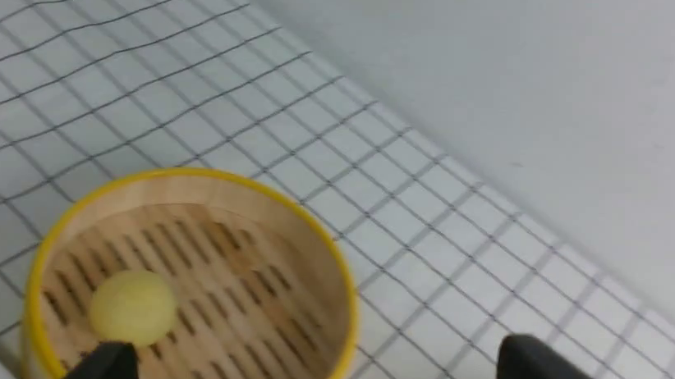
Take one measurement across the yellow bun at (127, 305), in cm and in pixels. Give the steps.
True size ≈ 5.6 cm
Endpoints: (92, 299), (175, 315)
Size in pixels = √((175 - 92)² + (315 - 299)²) = 85 px
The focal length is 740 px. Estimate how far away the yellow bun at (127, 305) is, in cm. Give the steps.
Distance from the camera = focal length · true size / size in pixels = 740 · 5.6 / 85 = 48.8 cm
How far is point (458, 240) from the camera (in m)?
0.699
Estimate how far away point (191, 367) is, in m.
0.501
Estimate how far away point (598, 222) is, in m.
0.706
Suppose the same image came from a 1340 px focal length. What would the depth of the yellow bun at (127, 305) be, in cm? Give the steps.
Distance from the camera = focal length · true size / size in pixels = 1340 · 5.6 / 85 = 88.3 cm
